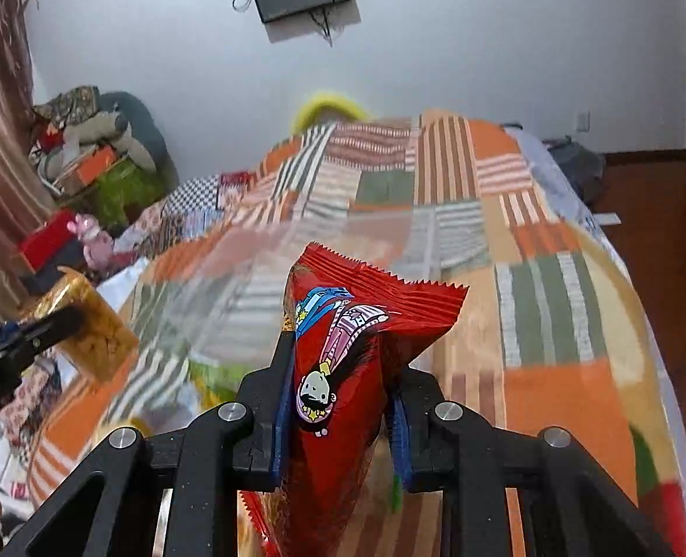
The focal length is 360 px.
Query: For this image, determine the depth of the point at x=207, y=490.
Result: ~0.054 metres
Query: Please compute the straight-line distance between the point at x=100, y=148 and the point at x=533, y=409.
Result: ~1.902 metres
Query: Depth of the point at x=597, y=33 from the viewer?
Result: ~1.054 metres
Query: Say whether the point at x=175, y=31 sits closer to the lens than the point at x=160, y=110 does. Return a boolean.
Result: true
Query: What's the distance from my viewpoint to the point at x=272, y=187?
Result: ~0.721 metres
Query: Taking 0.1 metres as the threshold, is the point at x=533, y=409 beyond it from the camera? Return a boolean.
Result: true
